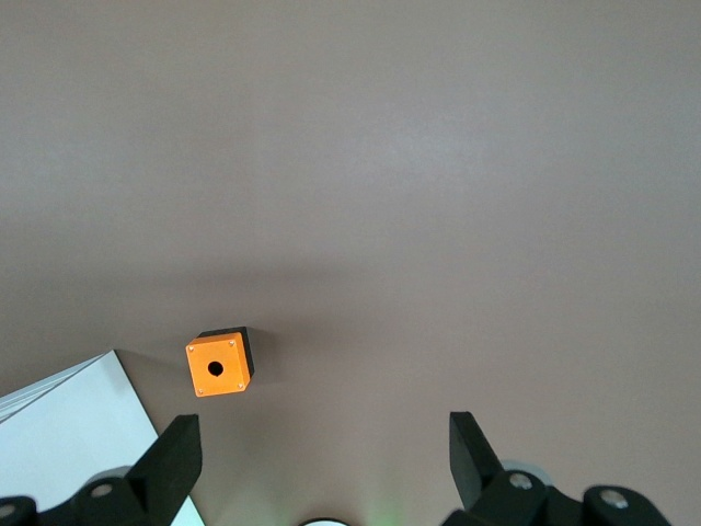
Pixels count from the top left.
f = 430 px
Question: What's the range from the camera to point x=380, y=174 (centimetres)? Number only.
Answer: 61

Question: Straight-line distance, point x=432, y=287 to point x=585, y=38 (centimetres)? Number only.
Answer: 41

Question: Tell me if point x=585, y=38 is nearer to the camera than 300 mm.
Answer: No.

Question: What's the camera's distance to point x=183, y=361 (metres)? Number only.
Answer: 0.66

